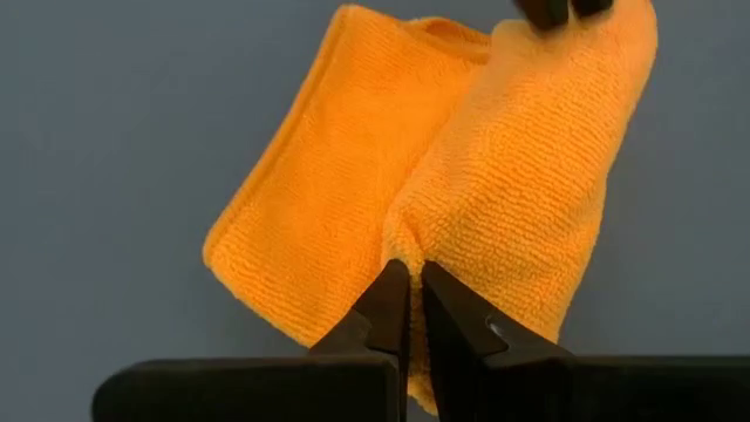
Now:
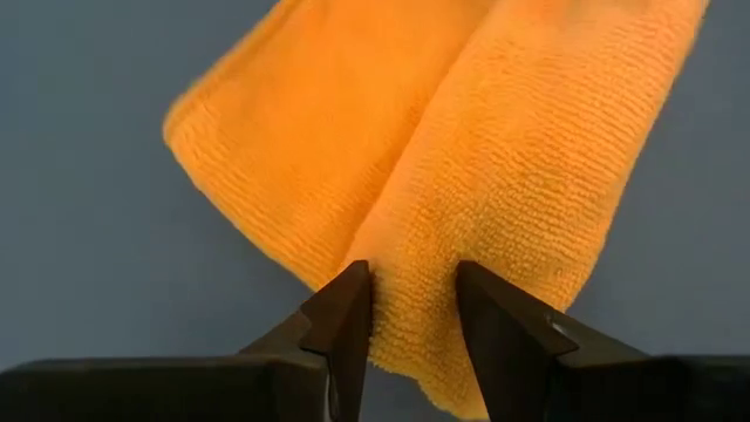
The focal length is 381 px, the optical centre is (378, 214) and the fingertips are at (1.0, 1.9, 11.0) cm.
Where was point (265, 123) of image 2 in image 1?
[286, 228]
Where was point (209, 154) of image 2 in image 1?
[243, 266]
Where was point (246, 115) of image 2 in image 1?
[269, 226]
